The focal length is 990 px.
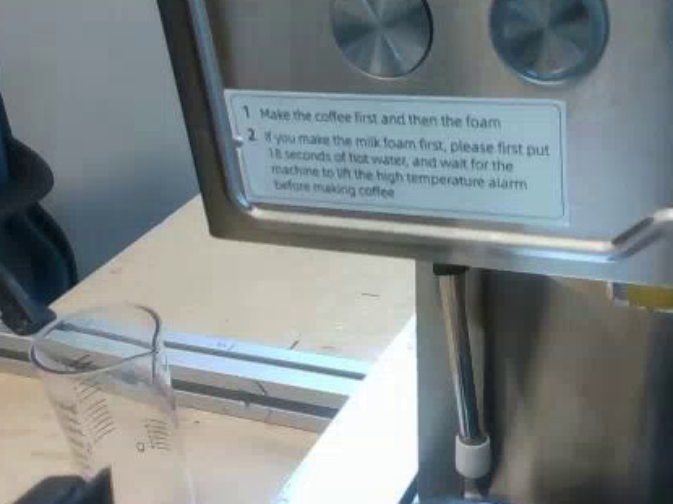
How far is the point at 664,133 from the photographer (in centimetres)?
16.7

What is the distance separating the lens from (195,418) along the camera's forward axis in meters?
0.545

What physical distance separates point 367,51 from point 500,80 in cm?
2.6

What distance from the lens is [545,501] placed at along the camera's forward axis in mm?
363

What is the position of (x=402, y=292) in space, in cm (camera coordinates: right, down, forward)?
(4.3, 2.6, 64.0)

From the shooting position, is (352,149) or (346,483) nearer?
(352,149)

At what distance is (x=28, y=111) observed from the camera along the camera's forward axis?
4.349 ft

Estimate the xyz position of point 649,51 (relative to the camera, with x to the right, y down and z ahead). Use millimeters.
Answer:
(51, -33, 161)

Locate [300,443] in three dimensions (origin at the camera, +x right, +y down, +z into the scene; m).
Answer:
(-0.019, 0.100, 0.514)

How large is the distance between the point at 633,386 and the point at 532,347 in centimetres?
3.6

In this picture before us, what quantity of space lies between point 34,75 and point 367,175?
118.8 centimetres

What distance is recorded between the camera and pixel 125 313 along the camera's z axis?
1.414 feet

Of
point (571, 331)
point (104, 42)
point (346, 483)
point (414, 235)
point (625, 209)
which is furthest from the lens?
point (104, 42)

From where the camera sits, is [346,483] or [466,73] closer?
[466,73]

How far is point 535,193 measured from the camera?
0.599 feet

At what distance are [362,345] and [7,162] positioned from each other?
0.699m

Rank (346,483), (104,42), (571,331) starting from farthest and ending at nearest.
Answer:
(104,42) > (346,483) > (571,331)

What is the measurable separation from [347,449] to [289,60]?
0.860 ft

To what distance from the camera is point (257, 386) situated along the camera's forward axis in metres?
0.524

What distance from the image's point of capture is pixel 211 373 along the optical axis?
0.535 meters

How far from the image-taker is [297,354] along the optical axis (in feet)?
1.761

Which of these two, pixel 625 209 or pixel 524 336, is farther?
pixel 524 336

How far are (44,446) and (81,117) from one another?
824mm
